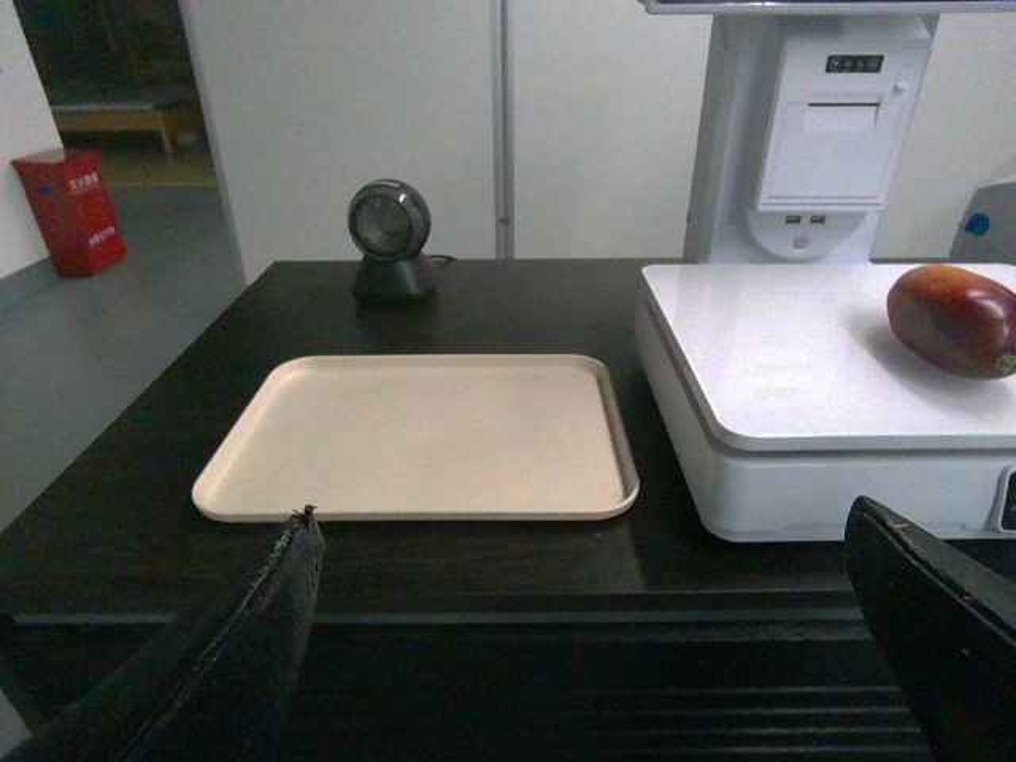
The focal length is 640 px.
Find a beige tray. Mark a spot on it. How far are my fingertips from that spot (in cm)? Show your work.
Where the fingertips would meet: pixel (580, 538), depth ~ 10.0 cm
Beige tray: pixel (392, 435), depth ~ 50.0 cm
Forward = object depth - fingertip depth = 50.0 - 10.0 = 40.0 cm
Right of the fingertips ~ -11.2 cm
Down from the fingertips ~ 1.0 cm
Total distance = sqrt(forward**2 + right**2 + down**2) = sqrt(40.0**2 + (-11.2)**2 + 1.0**2) = 41.6 cm
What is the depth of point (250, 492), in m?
0.44
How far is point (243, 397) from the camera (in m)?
0.56
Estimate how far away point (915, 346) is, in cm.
41.0
